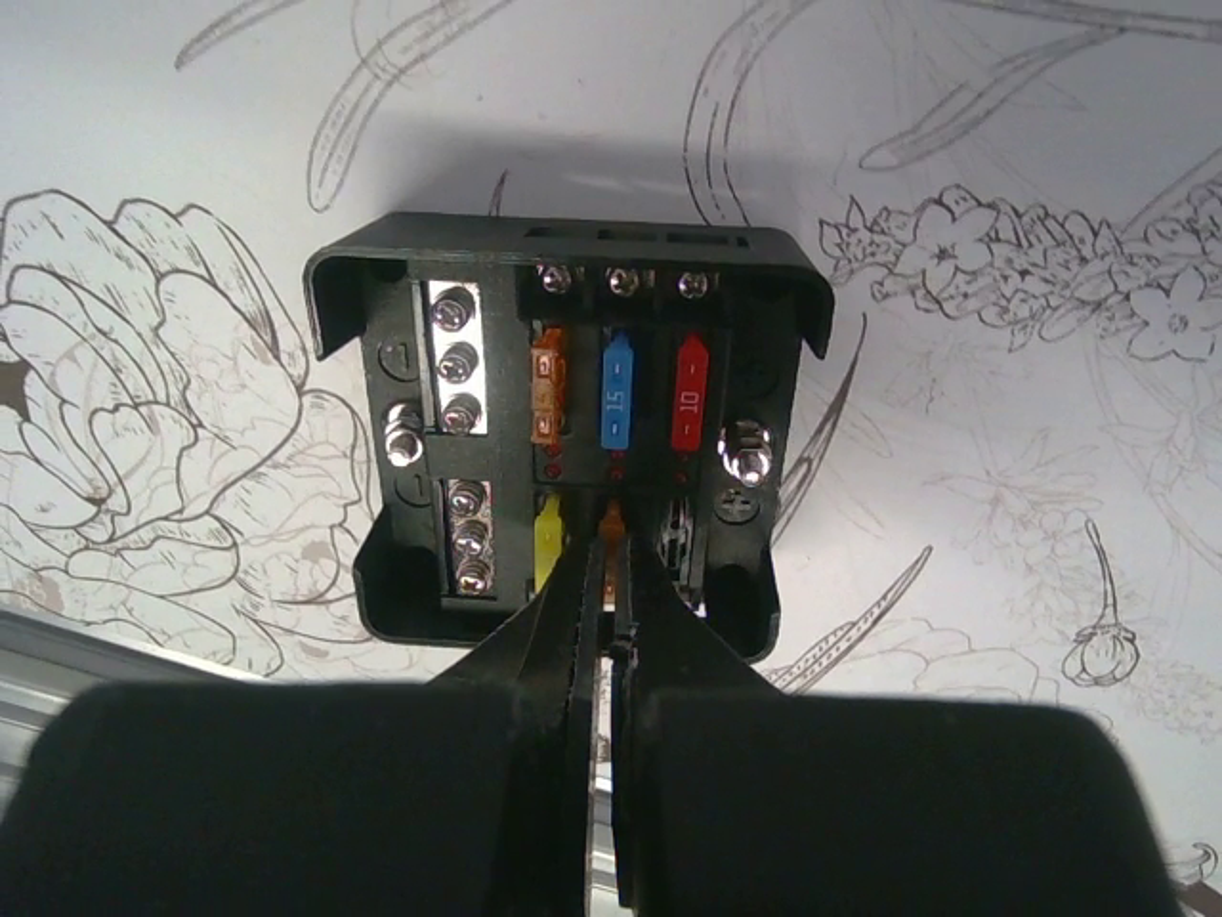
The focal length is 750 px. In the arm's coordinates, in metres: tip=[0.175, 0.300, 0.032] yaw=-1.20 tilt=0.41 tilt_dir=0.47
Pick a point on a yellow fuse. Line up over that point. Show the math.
Yellow fuse: pixel (548, 526)
Going straight down, the gripper lands at: (599, 476)
Error right in the image ~ -0.009 m
Error up in the image ~ 0.005 m (measured parallel to the ground, though from here the point appears below the landing spot)
Image right, in the arm's axes = (cos(yaw), sin(yaw)) = (cos(-1.20), sin(-1.20)) = (0.362, -0.932)
Image up, in the arm's axes = (-sin(yaw), cos(yaw)) = (0.932, 0.362)
Move = error right * image right + error up * image up = -0.009 * (0.362, -0.932) + 0.005 * (0.932, 0.362) = (0.001, 0.010) m
Target = tip + move = (0.175, 0.300) + (0.001, 0.010) = (0.176, 0.310) m
Length of the move = sqrt(0.001**2 + 0.010**2) = 0.010 m
Lined up before moving (within 0.02 m)? 0.010 < 0.02, so yes
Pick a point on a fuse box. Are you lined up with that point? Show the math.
Fuse box: pixel (575, 373)
Going straight down, the gripper lands at: (599, 476)
Error right in the image ~ -0.002 m
Error up in the image ~ 0.035 m
Image right, in the arm's axes = (cos(yaw), sin(yaw)) = (cos(-1.20), sin(-1.20)) = (0.362, -0.932)
Image up, in the arm's axes = (-sin(yaw), cos(yaw)) = (0.932, 0.362)
Move = error right * image right + error up * image up = -0.002 * (0.362, -0.932) + 0.035 * (0.932, 0.362) = (0.032, 0.015) m
Target = tip + move = (0.175, 0.300) + (0.032, 0.015) = (0.207, 0.315) m
Length of the move = sqrt(0.032**2 + 0.015**2) = 0.035 m
Lined up (within 0.02 m)? 0.035 >= 0.02, so no
